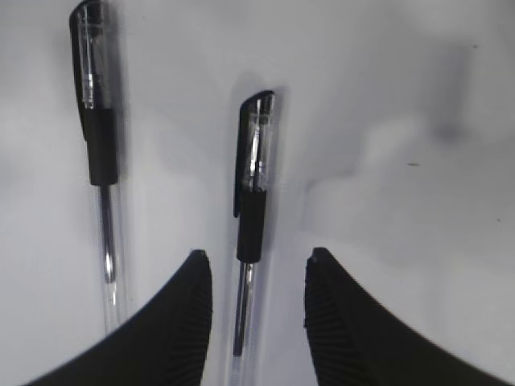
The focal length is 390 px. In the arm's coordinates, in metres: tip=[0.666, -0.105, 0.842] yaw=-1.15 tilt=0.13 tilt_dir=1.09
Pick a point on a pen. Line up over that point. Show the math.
Pen: pixel (254, 133)
Going straight down, the gripper lands at: (261, 211)
Error right in the image: about -0.004 m
Error up in the image: about 0.031 m
Image right, in the arm's axes = (cos(yaw), sin(yaw)) = (cos(-1.15), sin(-1.15)) = (0.408, -0.913)
Image up, in the arm's axes = (-sin(yaw), cos(yaw)) = (0.913, 0.408)
Move = error right * image right + error up * image up = -0.004 * (0.408, -0.913) + 0.031 * (0.913, 0.408) = (0.027, 0.016) m
Goal = tip + move = (0.666, -0.105) + (0.027, 0.016) = (0.693, -0.089) m
Length of the move = sqrt(0.027^2 + 0.016^2) = 0.031 m
Lined up already (within 0.02 m)? 0.031 >= 0.02, so no
